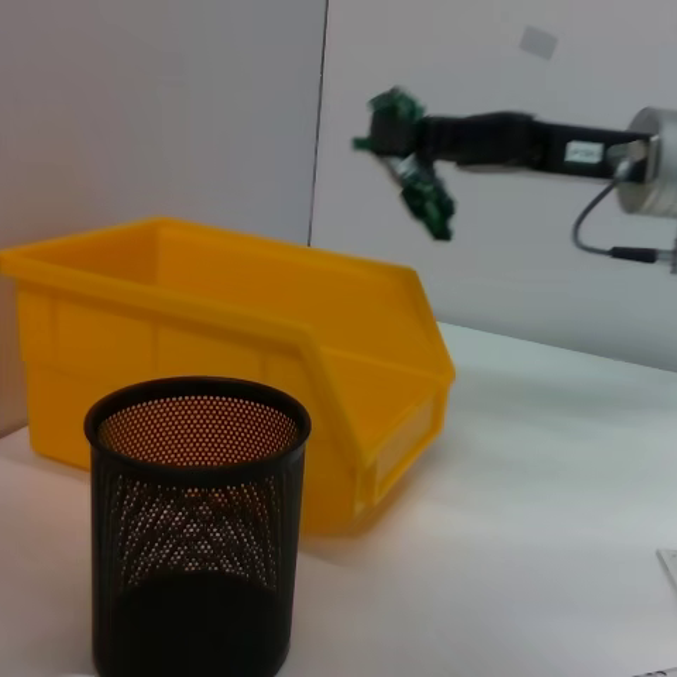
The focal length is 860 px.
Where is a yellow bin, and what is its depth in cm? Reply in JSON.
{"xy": [237, 354], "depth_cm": 41.4}
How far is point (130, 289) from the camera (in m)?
0.420
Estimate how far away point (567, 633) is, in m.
0.397
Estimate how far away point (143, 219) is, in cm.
59.6
